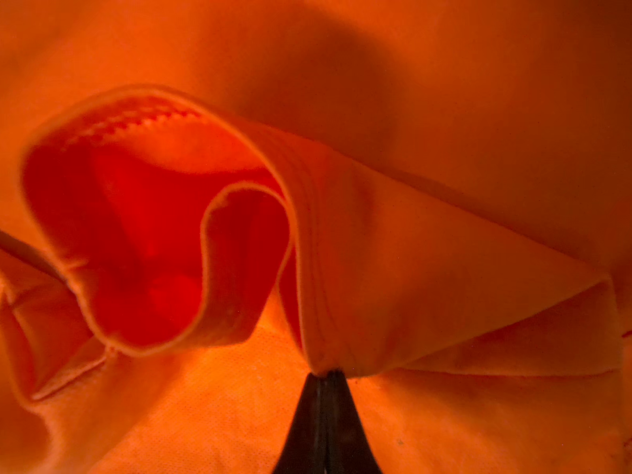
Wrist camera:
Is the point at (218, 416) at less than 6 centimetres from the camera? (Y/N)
N
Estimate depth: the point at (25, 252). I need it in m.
about 0.108 metres
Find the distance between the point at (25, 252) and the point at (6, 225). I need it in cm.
about 1.2 centimetres
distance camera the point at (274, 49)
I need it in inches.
about 3.4 inches
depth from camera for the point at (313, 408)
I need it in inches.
about 3.0 inches
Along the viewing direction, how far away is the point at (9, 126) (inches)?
about 3.9 inches
